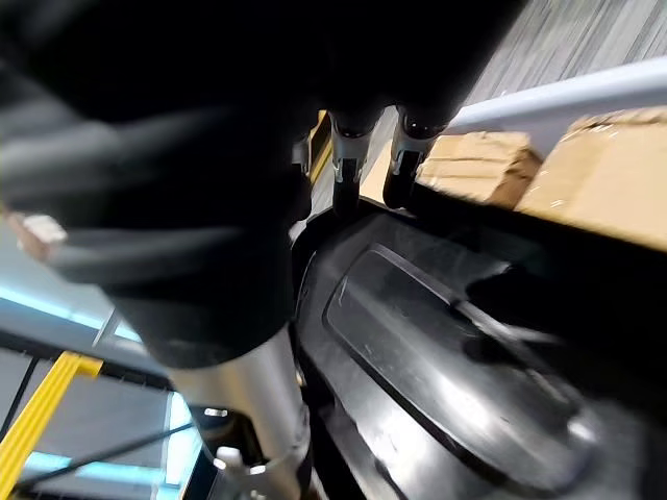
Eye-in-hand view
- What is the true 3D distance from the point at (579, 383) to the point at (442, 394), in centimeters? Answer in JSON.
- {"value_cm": 6.3}
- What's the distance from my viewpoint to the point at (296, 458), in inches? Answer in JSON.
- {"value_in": 4.2}
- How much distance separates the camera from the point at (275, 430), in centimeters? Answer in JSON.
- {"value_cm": 9.2}
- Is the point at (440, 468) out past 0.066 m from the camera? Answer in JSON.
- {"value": true}
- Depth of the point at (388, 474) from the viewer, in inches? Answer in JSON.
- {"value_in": 7.0}
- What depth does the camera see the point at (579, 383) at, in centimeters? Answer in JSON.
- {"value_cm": 13.7}
